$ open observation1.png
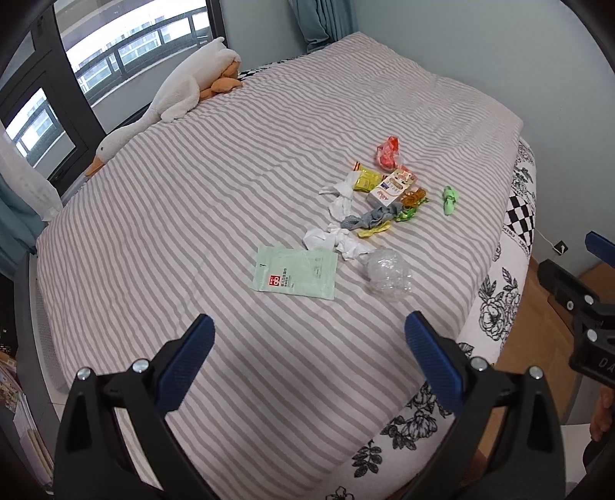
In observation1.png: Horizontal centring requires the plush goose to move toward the right.
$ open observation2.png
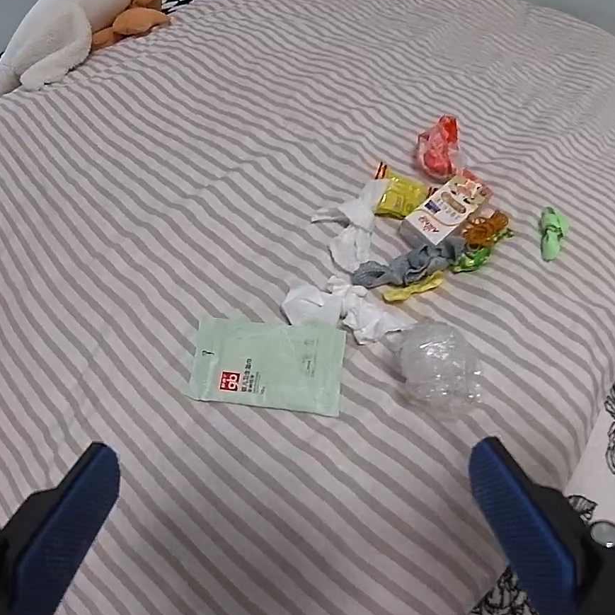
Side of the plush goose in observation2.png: left.
